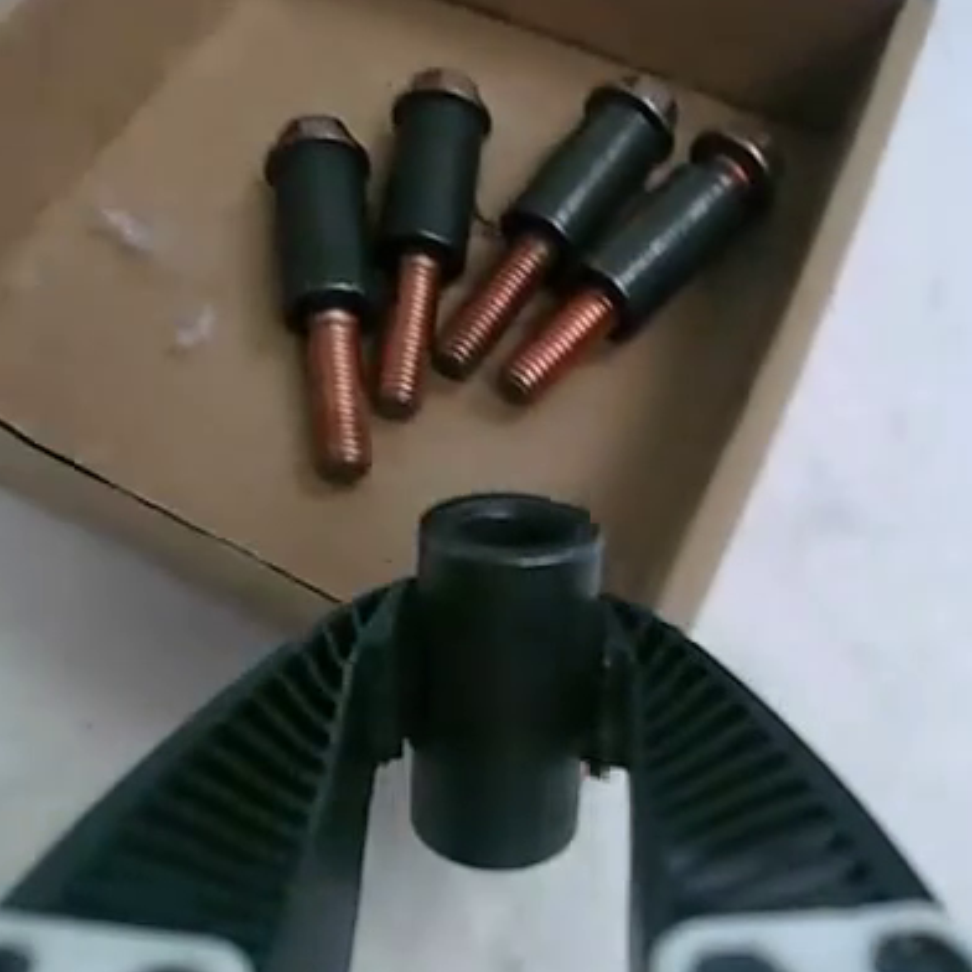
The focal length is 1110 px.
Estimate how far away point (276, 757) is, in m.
0.100
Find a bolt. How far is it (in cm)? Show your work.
Pixel: (596, 169)
Edge pixels: (517, 199), (575, 248)
Size in pixels = sqrt((575 - 517)**2 + (248 - 199)**2) = 76 px
Real size ~ 1.5 cm
Depth = focal length * real size / size in pixels = 1110 * 1.5 / 76 = 21.9 cm
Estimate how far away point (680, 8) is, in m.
0.237
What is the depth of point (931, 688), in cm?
19.4
